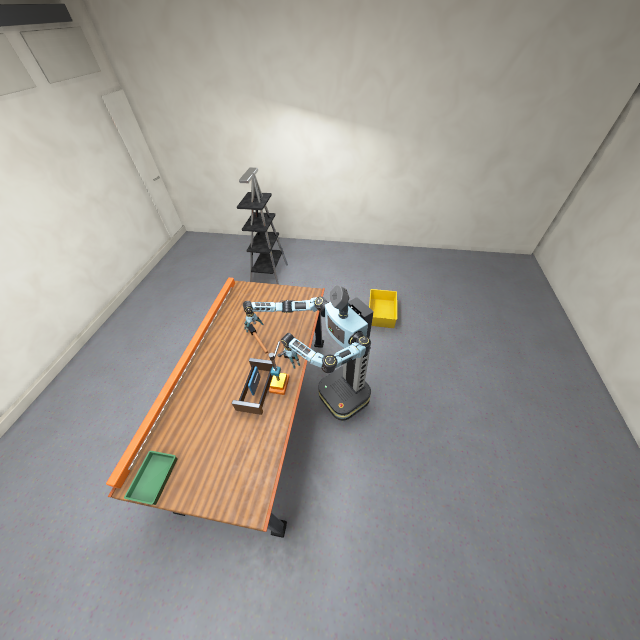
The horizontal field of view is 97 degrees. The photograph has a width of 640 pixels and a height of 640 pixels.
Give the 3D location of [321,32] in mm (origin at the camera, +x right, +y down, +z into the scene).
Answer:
(16, -3087, 3018)

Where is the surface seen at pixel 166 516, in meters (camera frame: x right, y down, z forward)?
(-1.265, 1.619, 2.317)

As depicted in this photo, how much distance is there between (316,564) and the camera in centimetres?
208.8

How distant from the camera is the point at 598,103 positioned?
3.057 m

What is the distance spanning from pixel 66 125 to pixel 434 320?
4.842 meters

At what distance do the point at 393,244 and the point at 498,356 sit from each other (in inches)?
95.31

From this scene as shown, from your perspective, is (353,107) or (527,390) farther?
(353,107)

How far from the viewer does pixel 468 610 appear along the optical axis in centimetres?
190.6

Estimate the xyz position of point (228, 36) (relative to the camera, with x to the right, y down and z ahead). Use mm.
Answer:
(-1032, -3197, 3170)

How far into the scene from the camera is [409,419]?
9.133ft

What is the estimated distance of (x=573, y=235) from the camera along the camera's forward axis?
11.968ft

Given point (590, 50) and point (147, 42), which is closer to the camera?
point (590, 50)

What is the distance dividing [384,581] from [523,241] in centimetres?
469.6

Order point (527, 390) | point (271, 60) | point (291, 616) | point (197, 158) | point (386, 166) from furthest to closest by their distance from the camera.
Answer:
point (197, 158) > point (386, 166) > point (271, 60) > point (527, 390) > point (291, 616)

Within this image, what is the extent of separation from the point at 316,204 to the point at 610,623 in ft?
16.524

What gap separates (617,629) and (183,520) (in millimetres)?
3106

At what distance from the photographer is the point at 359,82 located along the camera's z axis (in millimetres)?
3271

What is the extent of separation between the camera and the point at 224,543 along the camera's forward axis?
2.187 meters

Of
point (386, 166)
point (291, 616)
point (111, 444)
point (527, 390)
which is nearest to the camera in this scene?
point (291, 616)

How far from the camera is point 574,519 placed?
2.214 m

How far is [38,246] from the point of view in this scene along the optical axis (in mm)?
2988

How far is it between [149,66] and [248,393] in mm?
4272

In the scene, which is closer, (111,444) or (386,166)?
(111,444)
